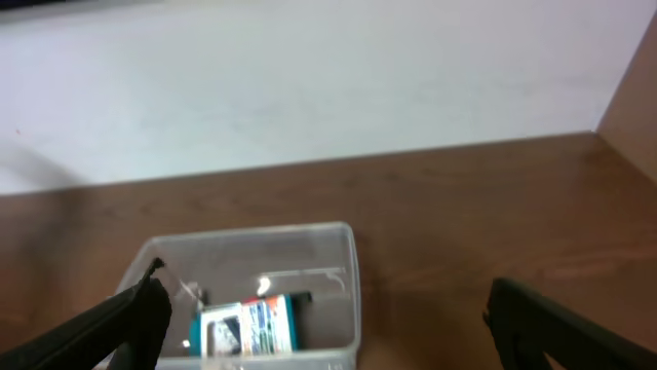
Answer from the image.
| lens-to-card pack @ column 246, row 326 distance (cm) | 43.6 |
| lens-to-container @ column 323, row 329 distance (cm) | 46.6 |
| camera-to-pale wall @ column 308, row 82 distance (cm) | 64.2 |
| depth reading for the surface at column 589, row 211 (cm) | 56.0 |
| range the card pack @ column 246, row 326 to the surface at column 589, row 211 (cm) | 58.3 |
| closer to camera (the surface at column 309, row 49 vs the surface at column 305, row 310) | surface at column 305, row 310 |
